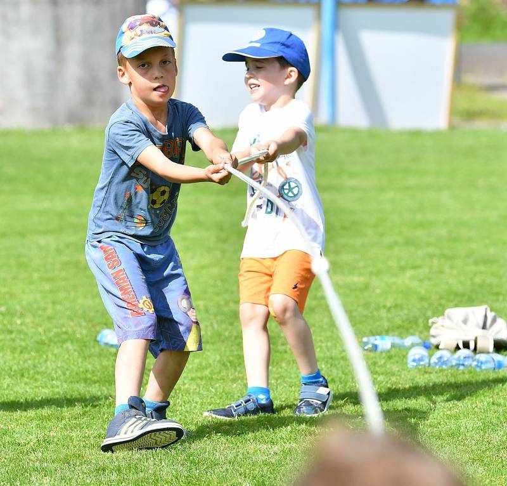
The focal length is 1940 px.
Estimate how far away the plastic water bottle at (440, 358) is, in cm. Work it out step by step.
Edges: (430, 358), (452, 358)
Actual size ≈ 12.3 cm
Size in the image = 452 - 430 = 22 px
Distance = focal length · actual size / size in the image = 1940 · 12.3 / 22 = 1084.6 cm
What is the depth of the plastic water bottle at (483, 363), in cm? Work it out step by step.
Edges: (473, 363), (495, 363)
Actual size ≈ 11.9 cm
Size in the image = 495 - 473 = 22 px
Distance = focal length · actual size / size in the image = 1940 · 11.9 / 22 = 1049.4 cm
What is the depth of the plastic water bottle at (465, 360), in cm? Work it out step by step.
Edges: (452, 358), (474, 358)
Actual size ≈ 12.5 cm
Size in the image = 474 - 452 = 22 px
Distance = focal length · actual size / size in the image = 1940 · 12.5 / 22 = 1102.3 cm
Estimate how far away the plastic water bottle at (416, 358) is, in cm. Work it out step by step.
Edges: (406, 357), (429, 357)
Actual size ≈ 13.0 cm
Size in the image = 429 - 406 = 23 px
Distance = focal length · actual size / size in the image = 1940 · 13.0 / 23 = 1096.5 cm
